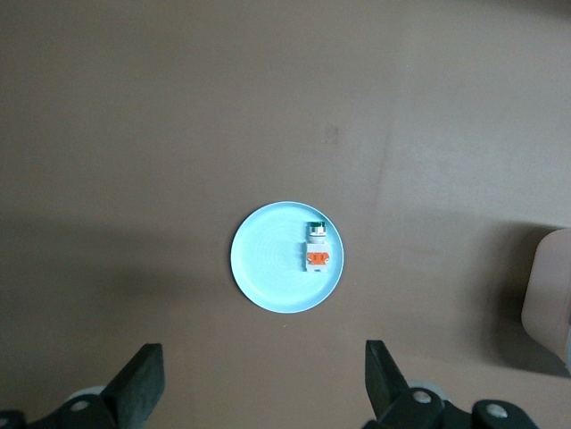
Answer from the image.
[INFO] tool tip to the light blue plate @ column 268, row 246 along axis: 0.412 meters
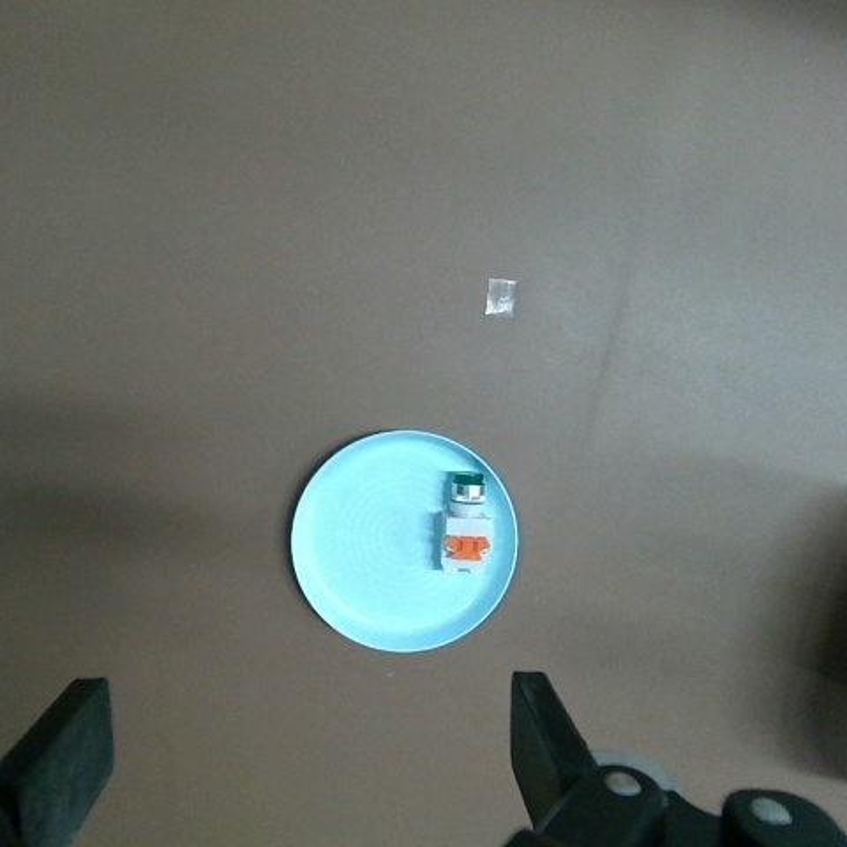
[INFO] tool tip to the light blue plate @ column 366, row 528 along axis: 0.401 meters
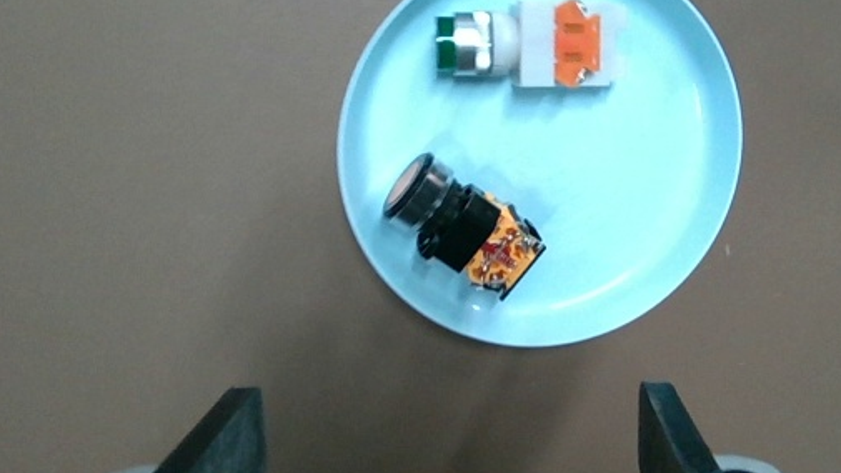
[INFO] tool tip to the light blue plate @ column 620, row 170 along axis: 0.150 meters
